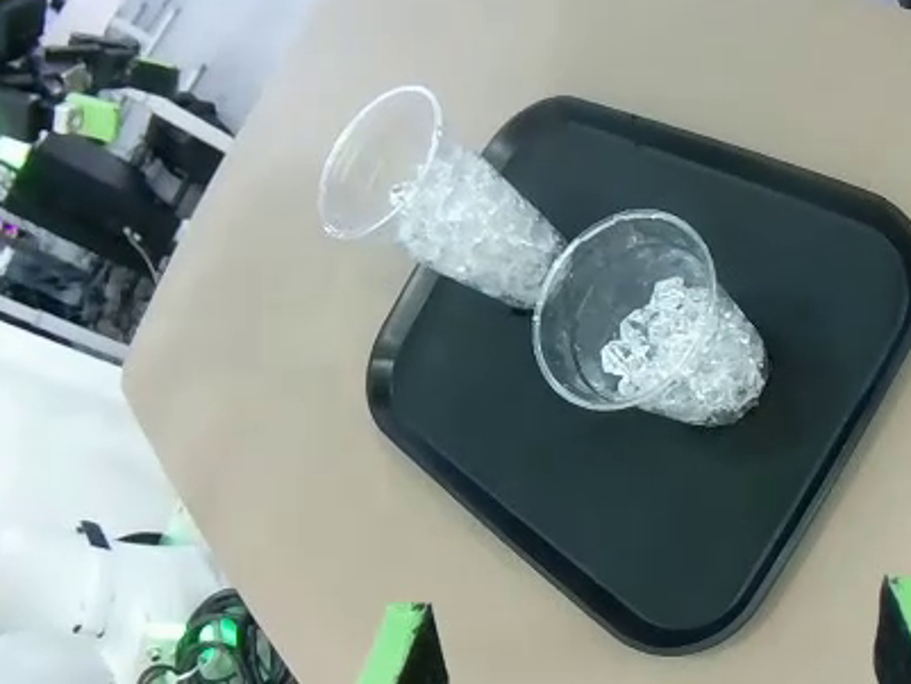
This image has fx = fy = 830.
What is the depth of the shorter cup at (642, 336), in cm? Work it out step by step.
True span ≈ 8.8 cm
Edges: (554, 389), (720, 290)
Apparent span = √((720 - 554)² + (389 - 290)²) = 193 px
Depth = focal length × true span / apparent span = 830 × 8.8 / 193 = 37.8 cm
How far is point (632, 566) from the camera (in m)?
0.437
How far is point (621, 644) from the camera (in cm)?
42.9
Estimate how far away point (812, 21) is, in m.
0.475
